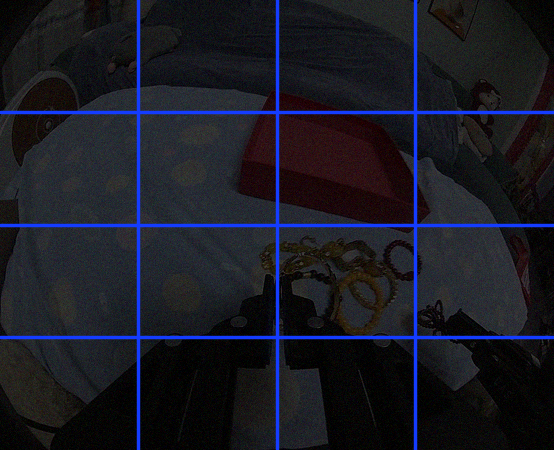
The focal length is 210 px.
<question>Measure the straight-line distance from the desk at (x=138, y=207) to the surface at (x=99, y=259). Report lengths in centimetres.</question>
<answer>7.0 cm.</answer>
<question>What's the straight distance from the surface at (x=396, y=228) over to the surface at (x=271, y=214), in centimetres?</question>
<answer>17.0 cm.</answer>
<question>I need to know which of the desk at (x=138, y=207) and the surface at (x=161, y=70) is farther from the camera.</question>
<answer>The surface at (x=161, y=70).</answer>
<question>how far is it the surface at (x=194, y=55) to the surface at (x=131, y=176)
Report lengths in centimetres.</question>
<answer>103.1 cm.</answer>
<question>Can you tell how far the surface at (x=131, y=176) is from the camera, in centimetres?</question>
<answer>21.2 cm.</answer>
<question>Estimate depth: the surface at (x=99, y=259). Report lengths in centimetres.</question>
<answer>14.7 cm.</answer>
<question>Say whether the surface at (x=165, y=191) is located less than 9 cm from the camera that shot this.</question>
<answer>Nope.</answer>
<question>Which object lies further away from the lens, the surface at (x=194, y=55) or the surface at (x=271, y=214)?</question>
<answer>The surface at (x=194, y=55).</answer>
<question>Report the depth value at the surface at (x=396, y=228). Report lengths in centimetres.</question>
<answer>25.5 cm.</answer>
